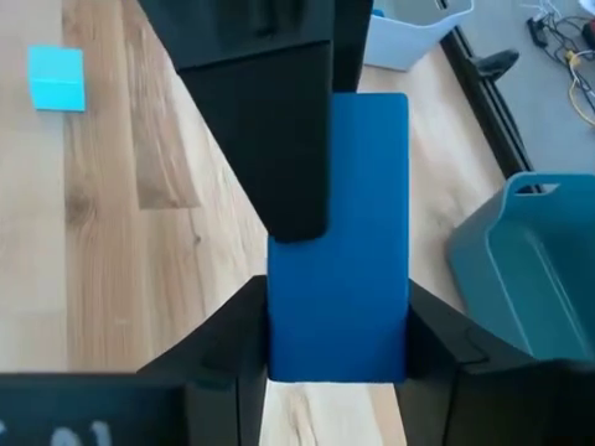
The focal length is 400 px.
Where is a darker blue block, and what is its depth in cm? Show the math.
Pixel: (337, 292)
Edge pixels: (338, 94), (338, 380)
Size in pixels = 380 - 94 = 286 px
True size ≈ 6.1 cm
Distance = focal length * true size / size in pixels = 400 * 6.1 / 286 = 8.5 cm
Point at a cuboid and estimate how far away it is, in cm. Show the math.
Pixel: (56, 76)
Edge pixels: (56, 47), (56, 109)
Size in pixels = 109 - 47 = 62 px
True size ≈ 3.9 cm
Distance = focal length * true size / size in pixels = 400 * 3.9 / 62 = 25.2 cm
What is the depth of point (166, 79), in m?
0.318
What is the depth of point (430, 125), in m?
0.408
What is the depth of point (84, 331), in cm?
22.3
